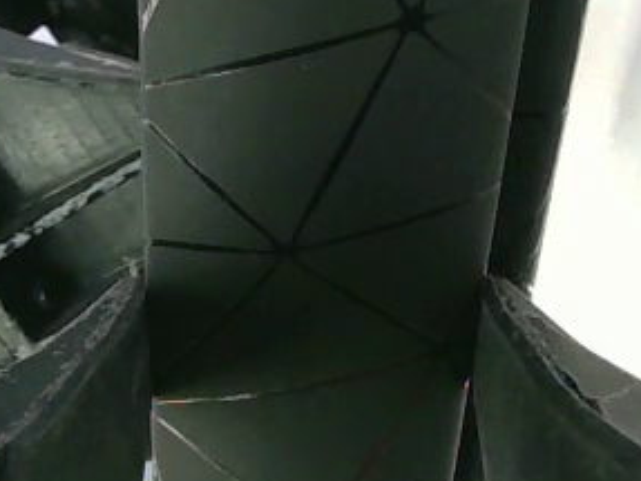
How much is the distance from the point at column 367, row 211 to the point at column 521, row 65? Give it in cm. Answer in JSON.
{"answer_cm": 3.3}
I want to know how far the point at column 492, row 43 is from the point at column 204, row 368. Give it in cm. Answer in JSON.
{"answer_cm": 6.3}
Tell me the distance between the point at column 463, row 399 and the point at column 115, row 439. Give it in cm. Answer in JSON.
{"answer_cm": 5.4}
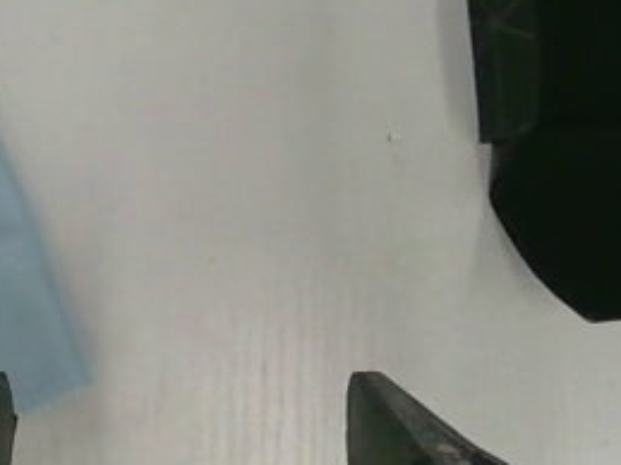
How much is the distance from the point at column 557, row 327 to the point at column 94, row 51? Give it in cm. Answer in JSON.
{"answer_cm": 14.6}
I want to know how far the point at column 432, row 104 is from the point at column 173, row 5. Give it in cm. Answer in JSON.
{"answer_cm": 7.4}
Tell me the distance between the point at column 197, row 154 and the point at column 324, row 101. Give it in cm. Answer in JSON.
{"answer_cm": 3.7}
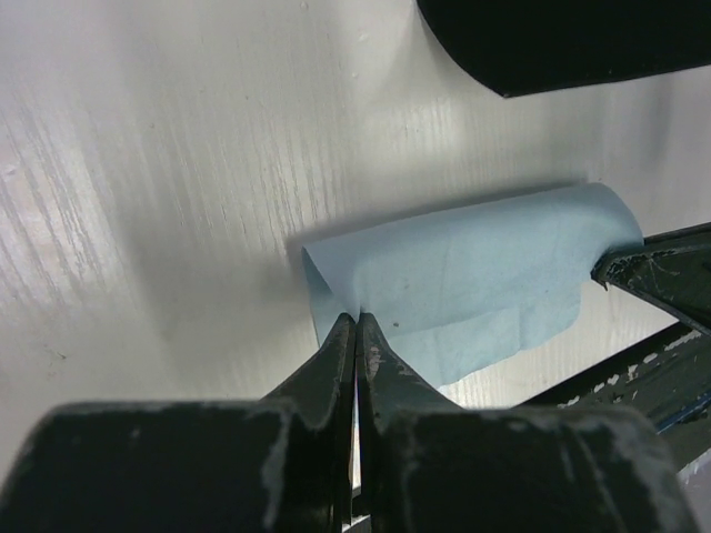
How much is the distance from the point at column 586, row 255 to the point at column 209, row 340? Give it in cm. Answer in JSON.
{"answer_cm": 15.3}
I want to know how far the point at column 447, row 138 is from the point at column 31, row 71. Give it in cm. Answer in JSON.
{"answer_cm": 12.8}
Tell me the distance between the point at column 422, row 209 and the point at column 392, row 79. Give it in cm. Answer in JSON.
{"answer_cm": 4.8}
